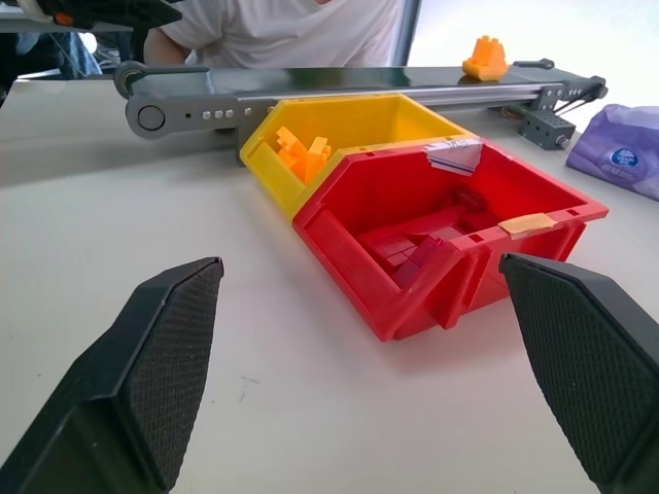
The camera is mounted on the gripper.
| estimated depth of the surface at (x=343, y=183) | 31 cm. |
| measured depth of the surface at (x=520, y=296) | 9 cm. |
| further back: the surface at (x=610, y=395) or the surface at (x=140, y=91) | The surface at (x=140, y=91). |
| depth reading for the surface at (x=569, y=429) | 8 cm. |
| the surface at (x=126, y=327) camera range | 7 cm. |
